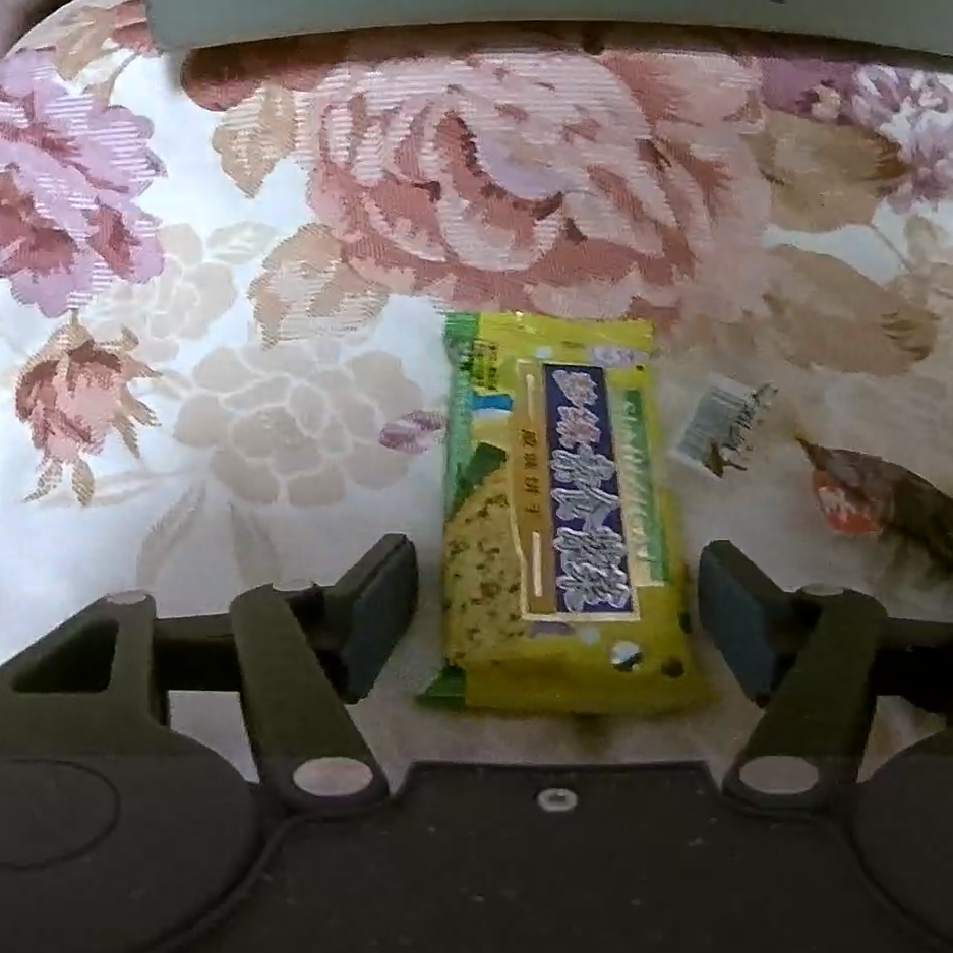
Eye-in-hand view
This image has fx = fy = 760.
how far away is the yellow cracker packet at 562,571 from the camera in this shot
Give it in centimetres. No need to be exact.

15cm

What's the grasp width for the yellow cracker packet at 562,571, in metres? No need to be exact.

0.05m

